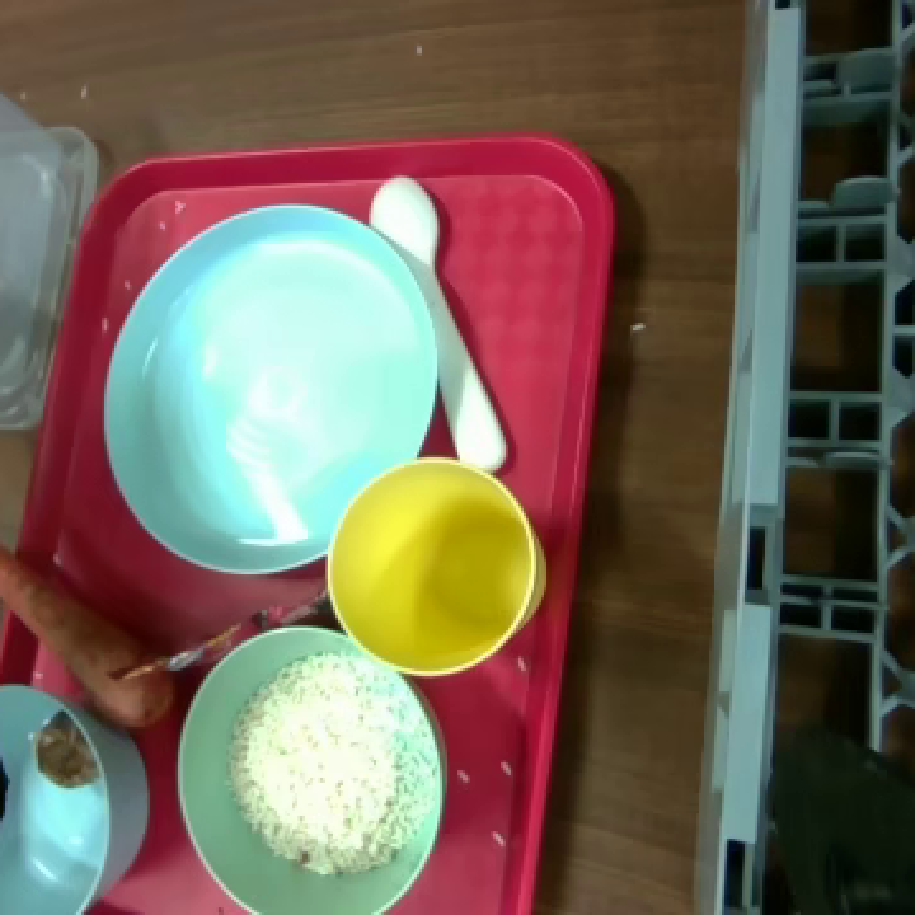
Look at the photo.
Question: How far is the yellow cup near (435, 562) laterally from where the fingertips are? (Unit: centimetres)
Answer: 2.3 centimetres right.

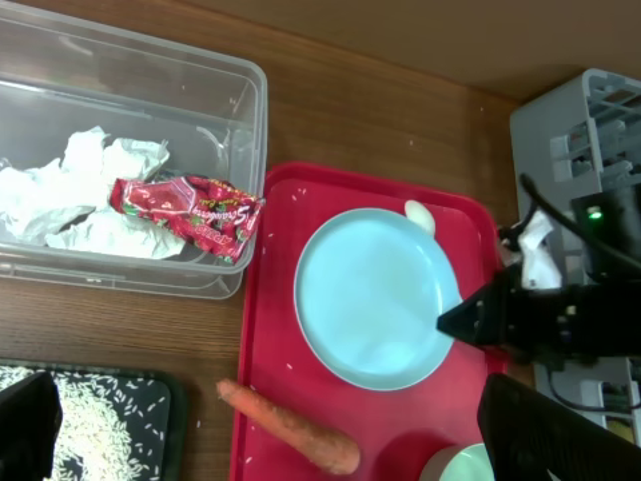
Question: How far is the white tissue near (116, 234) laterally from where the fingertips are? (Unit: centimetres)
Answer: 13.7 centimetres left.

